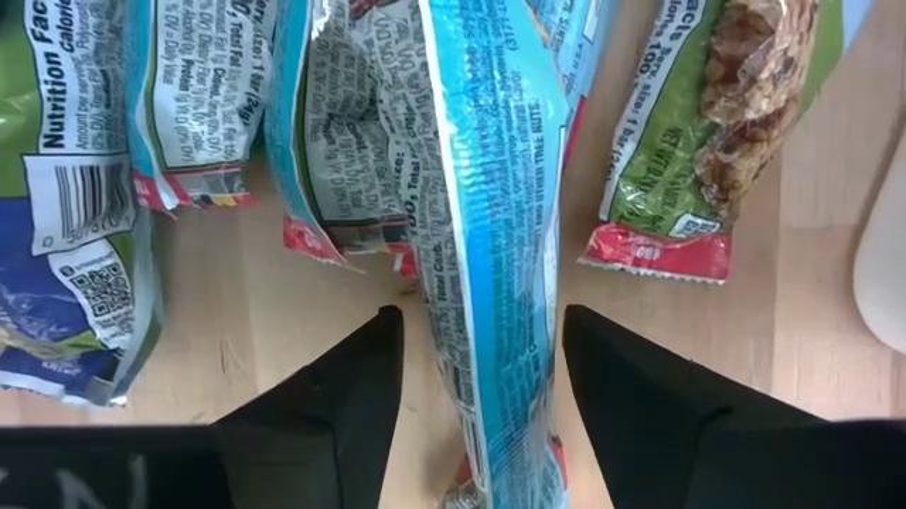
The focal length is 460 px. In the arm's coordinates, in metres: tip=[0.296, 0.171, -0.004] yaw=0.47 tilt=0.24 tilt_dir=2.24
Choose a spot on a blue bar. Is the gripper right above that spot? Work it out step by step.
Blue bar: at (487, 242)
Going straight down, the gripper lands at: (496, 329)
Error right in the picture ≈ -0.003 m
Error up in the picture ≈ 0.025 m
Picture right, in the arm's axes = (cos(yaw), sin(yaw)) = (cos(0.47), sin(0.47)) = (0.892, 0.453)
Picture up, in the arm's axes = (-sin(yaw), cos(yaw)) = (-0.453, 0.892)
Move = error right × picture right + error up × picture up = -0.003 × (0.892, 0.453) + 0.025 × (-0.453, 0.892) = (-0.014, 0.021) m
New position = tip + move = (0.296, 0.171) + (-0.014, 0.021) = (0.282, 0.192) m
Length of the move = √((-0.014)² + 0.021²) = 0.025 m
Lined up (within 0.02 m)? 0.025 ≥ 0.02, so no
